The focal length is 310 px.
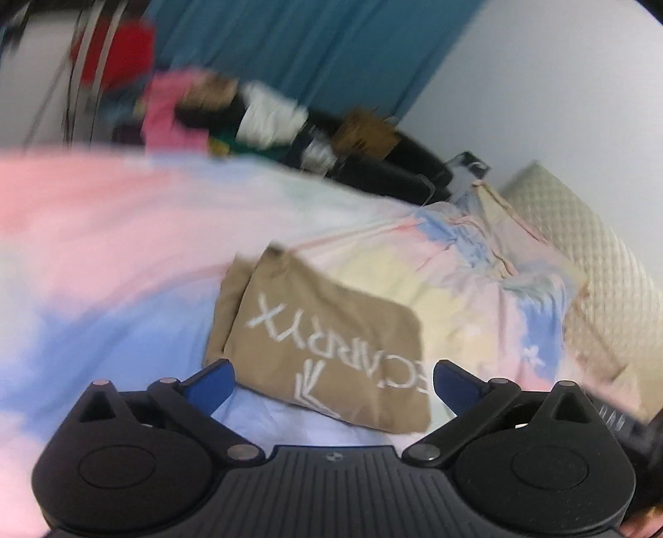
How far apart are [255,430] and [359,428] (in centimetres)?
10.7

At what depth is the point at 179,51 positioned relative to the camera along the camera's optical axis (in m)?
0.872

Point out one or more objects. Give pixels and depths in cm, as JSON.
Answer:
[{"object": "bed", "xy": [103, 248], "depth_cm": 25.5}]

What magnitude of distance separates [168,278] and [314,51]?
143.8cm

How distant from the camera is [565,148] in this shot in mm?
997

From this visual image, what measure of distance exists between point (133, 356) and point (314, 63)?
1536 mm

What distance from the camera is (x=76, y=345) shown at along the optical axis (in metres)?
0.193

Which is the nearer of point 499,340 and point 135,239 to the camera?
point 135,239

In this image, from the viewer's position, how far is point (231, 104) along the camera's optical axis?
873mm

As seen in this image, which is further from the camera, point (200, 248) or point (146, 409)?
point (200, 248)

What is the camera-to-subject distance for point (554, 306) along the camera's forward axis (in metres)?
0.662

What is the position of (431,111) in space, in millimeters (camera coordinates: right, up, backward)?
(574, 1033, -1510)

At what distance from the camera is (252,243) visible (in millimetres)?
389

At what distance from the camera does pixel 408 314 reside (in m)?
0.444

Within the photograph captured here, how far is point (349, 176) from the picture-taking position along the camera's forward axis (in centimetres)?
105.5

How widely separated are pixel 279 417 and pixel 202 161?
16.04 inches

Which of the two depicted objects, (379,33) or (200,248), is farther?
(379,33)

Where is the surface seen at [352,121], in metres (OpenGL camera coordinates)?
(0.096, 0.841, -1.386)
